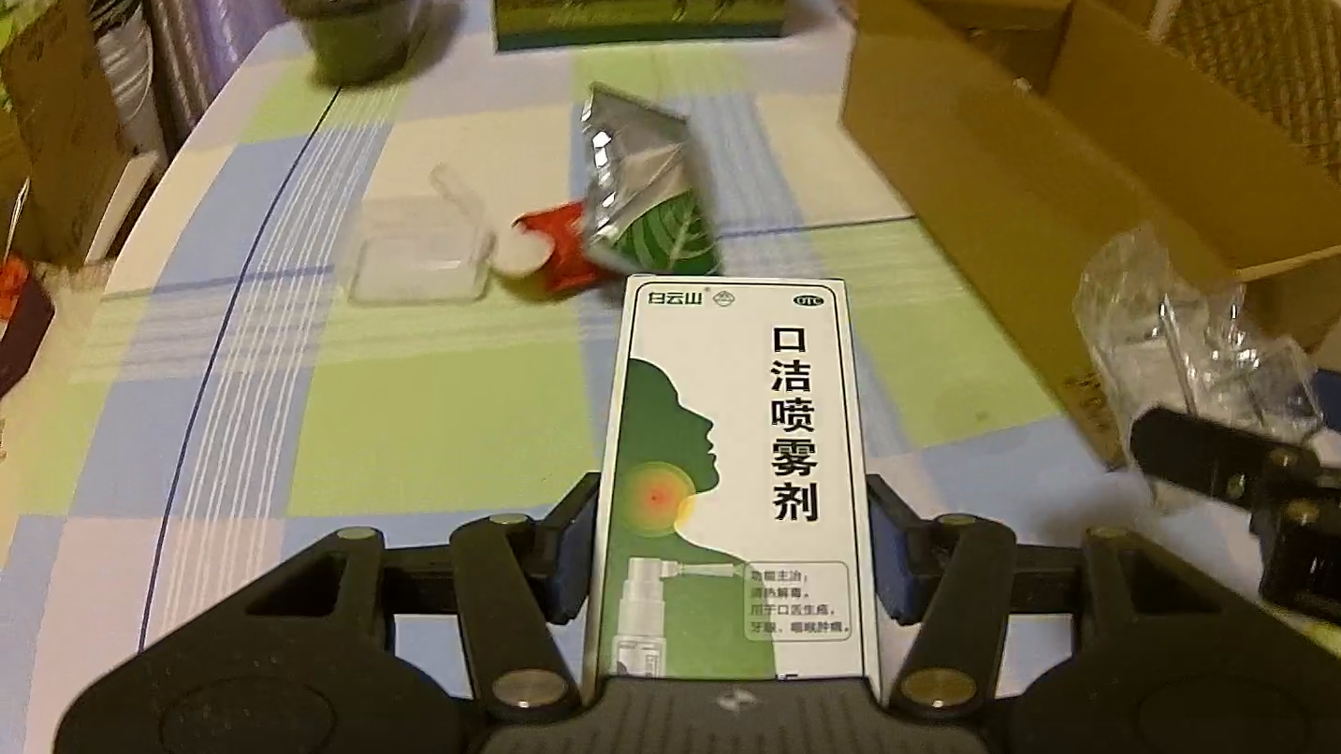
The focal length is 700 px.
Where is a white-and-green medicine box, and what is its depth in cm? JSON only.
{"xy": [733, 464], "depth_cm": 13.9}
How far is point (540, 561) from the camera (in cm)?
10.1
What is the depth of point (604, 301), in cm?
37.5
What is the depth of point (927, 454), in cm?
31.9
